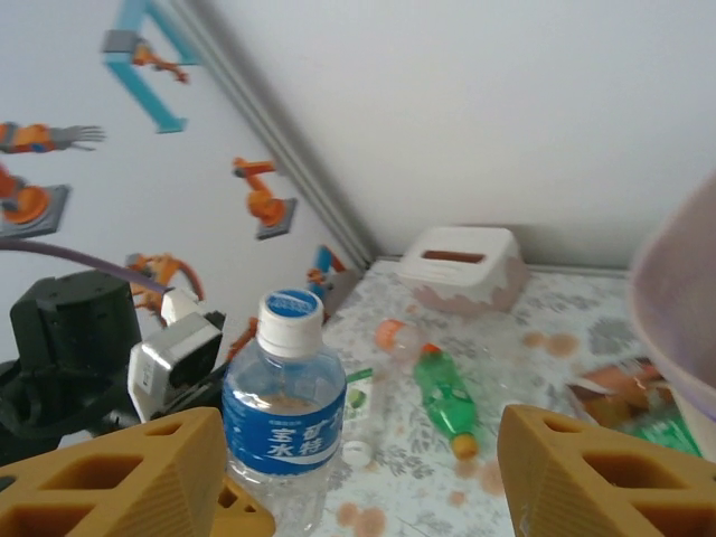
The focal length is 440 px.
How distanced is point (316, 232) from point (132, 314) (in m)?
0.696

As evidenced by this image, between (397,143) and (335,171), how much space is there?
228mm

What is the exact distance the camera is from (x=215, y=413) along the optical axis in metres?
0.090

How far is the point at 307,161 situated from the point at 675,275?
0.790 metres

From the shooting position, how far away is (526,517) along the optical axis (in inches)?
3.22

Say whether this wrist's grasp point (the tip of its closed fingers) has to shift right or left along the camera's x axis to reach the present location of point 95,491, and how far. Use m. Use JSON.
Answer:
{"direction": "left", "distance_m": 0.037}

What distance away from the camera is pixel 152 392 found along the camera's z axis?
10.15 inches

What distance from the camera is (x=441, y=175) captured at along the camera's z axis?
0.760m

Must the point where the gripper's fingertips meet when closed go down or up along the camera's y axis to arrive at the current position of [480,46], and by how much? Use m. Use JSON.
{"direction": "up", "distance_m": 0.309}

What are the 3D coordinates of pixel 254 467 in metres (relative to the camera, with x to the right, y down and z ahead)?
(-0.054, 0.103, 0.226)

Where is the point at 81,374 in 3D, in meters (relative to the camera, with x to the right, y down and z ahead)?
(-0.190, 0.073, 0.299)

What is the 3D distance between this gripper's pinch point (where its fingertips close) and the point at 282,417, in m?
0.126

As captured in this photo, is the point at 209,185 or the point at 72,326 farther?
the point at 209,185

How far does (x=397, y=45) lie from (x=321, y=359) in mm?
542

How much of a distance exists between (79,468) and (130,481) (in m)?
0.014

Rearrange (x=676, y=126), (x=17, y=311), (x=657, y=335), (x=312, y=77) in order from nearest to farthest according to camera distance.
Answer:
(x=657, y=335), (x=17, y=311), (x=676, y=126), (x=312, y=77)

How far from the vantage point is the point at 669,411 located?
1.461 feet

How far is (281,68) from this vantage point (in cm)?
82.3

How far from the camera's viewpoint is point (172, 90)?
2.585 ft

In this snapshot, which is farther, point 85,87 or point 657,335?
point 85,87

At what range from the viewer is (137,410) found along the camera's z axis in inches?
10.75

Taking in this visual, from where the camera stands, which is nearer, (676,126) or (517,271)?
(676,126)

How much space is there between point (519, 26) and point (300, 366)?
0.477 meters

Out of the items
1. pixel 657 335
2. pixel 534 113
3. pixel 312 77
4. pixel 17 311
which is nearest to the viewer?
pixel 657 335

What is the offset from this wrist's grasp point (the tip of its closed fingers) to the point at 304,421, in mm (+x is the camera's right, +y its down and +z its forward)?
(-27, 40, 118)

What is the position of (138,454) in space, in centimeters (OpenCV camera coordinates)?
(-3.6, 3.0, 7.1)

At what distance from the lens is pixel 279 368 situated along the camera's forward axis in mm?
217
